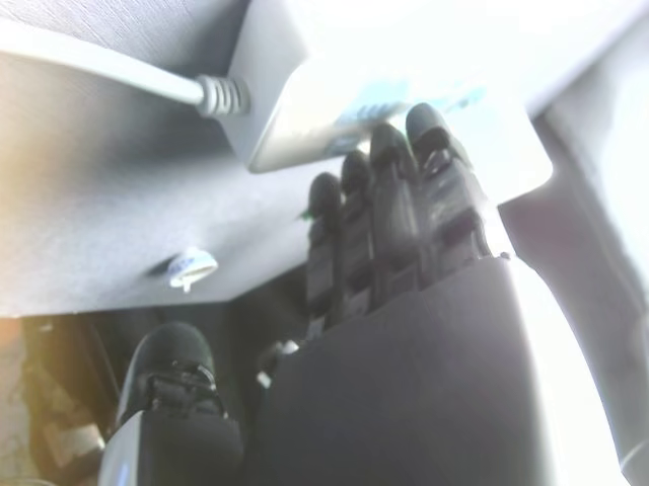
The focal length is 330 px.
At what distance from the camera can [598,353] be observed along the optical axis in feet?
1.760

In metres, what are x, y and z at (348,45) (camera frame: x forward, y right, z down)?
(0.102, 0.000, -0.066)

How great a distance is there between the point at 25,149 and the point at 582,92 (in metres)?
0.580

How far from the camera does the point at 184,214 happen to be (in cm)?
22.5

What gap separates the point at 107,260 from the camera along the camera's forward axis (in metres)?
0.233

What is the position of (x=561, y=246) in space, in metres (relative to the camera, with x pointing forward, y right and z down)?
(0.577, 0.370, -0.021)

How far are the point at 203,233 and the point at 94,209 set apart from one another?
0.112m

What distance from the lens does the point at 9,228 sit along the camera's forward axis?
0.481ft

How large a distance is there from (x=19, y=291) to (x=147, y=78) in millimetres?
200

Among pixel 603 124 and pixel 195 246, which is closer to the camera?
pixel 195 246

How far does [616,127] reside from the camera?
17.37 inches

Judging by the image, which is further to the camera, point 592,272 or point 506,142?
point 592,272

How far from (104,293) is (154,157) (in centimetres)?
20.1

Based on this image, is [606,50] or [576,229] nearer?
[606,50]

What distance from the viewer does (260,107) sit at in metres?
0.115

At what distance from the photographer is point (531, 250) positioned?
59.2 centimetres

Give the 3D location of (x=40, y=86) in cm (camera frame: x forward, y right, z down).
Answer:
(9.5, -9.0, -5.1)

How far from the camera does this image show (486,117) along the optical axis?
0.193m

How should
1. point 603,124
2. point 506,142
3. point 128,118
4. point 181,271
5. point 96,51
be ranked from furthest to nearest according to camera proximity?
point 603,124 → point 181,271 → point 506,142 → point 128,118 → point 96,51

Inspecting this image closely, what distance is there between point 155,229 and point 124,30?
0.504 feet

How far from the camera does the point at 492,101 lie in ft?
0.637

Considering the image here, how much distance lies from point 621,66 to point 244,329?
29.81 inches

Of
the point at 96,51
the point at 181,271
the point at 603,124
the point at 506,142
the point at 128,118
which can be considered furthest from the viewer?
the point at 603,124
